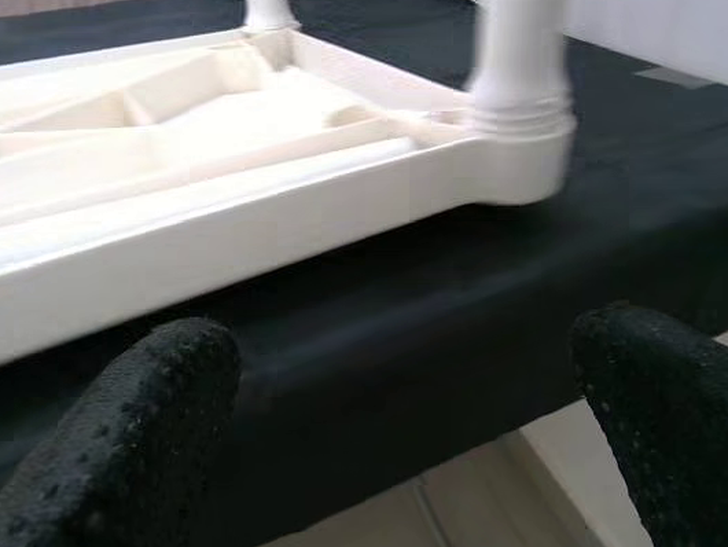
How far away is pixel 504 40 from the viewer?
9.07 inches

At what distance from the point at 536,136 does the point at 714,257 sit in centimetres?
11.1

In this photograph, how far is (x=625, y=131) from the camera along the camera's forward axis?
34.9 cm

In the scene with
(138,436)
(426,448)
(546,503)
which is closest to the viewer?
(138,436)

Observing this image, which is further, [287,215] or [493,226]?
[493,226]

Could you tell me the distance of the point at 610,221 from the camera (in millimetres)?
263

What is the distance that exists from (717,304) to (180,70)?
14.79 inches

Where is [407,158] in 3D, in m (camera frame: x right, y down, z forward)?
(0.018, -0.047, 0.231)

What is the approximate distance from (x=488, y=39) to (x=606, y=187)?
106 mm

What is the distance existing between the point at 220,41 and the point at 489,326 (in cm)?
36.6

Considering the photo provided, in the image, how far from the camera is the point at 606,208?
27.4 cm

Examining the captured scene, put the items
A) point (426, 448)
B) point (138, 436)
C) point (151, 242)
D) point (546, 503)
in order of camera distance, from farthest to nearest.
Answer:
point (546, 503) > point (426, 448) > point (151, 242) > point (138, 436)

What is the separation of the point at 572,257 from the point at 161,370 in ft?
0.685

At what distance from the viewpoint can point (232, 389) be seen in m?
0.098

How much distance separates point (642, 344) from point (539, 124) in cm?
18.3

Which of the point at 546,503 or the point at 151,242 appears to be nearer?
the point at 151,242

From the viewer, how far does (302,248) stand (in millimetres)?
227

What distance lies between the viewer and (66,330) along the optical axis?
0.203 meters

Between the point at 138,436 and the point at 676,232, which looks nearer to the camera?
the point at 138,436

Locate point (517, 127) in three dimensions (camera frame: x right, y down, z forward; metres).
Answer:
(0.066, -0.063, 0.243)

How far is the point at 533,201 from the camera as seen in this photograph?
0.260m

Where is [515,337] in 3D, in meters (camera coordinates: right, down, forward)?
(0.065, 0.027, 0.239)

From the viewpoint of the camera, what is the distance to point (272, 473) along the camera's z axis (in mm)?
218
